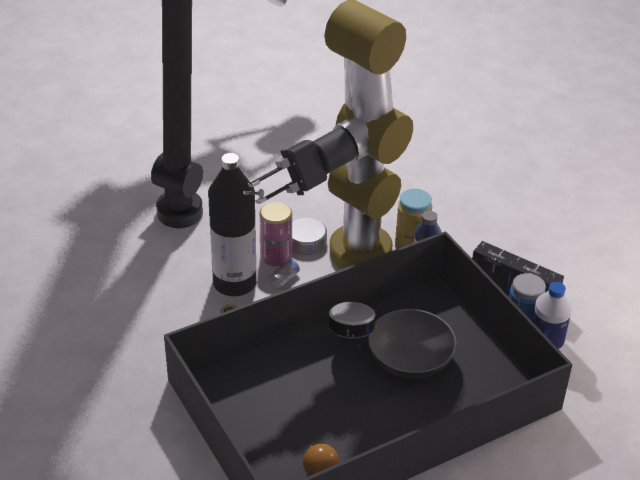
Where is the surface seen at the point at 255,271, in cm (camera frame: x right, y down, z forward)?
(-12.8, 6.2, 238.9)

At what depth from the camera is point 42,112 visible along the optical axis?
283.9cm

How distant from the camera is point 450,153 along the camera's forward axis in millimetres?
2752

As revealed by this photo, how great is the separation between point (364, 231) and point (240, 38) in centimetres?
90.9

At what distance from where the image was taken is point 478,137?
2799 millimetres

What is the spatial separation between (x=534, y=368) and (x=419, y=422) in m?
0.243

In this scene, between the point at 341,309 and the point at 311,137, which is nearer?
the point at 341,309

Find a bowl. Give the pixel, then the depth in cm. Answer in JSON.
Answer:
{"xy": [412, 343], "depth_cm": 229.1}

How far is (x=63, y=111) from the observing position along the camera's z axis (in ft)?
9.331

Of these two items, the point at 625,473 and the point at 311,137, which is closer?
the point at 625,473

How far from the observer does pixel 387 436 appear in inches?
83.76

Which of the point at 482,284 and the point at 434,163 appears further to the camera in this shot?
the point at 434,163

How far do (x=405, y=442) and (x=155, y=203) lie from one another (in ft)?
2.913

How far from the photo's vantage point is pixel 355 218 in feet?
7.809

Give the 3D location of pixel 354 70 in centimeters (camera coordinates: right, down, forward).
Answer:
(6.1, -29.9, 213.2)

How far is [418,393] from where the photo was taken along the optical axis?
2204 mm

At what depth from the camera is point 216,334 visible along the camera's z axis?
86.71 inches

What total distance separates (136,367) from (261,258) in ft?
1.212
